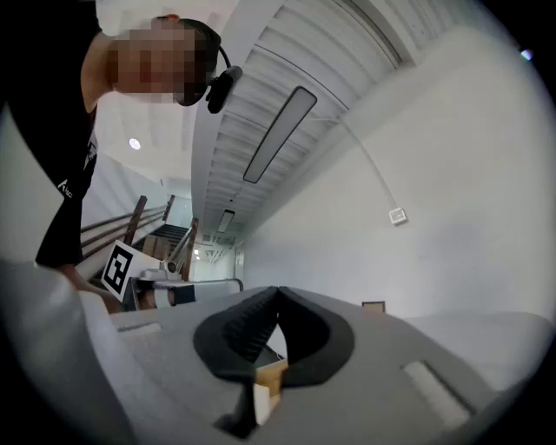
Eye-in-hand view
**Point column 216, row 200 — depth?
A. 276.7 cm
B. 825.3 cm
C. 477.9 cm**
A

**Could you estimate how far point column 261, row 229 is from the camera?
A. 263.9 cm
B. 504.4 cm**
A

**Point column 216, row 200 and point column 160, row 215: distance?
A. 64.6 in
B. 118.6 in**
B

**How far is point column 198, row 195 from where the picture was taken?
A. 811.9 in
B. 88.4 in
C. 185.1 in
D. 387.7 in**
B

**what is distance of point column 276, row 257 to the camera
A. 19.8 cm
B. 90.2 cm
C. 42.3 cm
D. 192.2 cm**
D

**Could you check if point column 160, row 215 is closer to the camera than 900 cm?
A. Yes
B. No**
A

